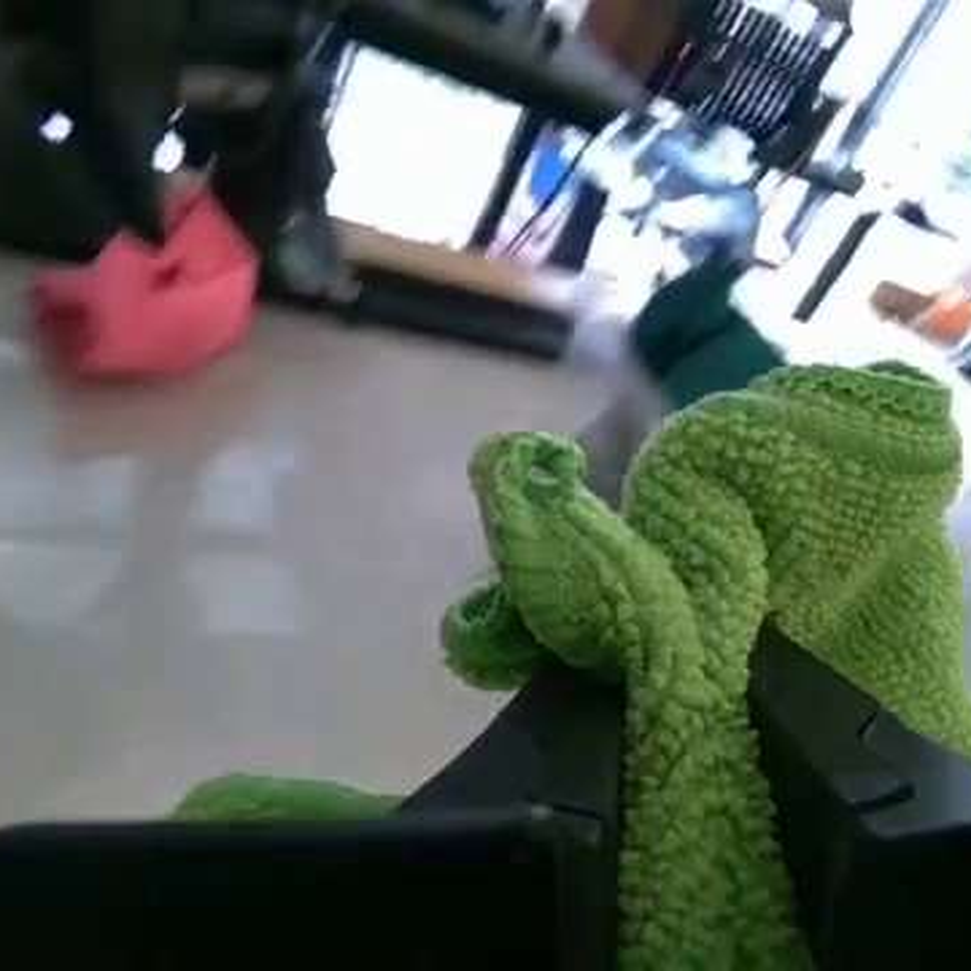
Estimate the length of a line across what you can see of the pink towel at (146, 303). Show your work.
Actual span ≈ 13.4 cm
Edge pixels: (54, 361), (246, 241)
Span in the image = sqrt((246 - 54)^2 + (361 - 241)^2) = 226 px
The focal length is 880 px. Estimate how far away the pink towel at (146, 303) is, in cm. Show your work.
Depth = focal length * actual span / span in the image = 880 * 13.4 / 226 = 52.2 cm
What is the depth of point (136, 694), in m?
0.36
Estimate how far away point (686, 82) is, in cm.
235.0
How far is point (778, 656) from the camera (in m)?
0.09
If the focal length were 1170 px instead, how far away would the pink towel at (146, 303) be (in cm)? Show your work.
Depth = focal length * actual span / span in the image = 1170 * 13.4 / 226 = 69.4 cm
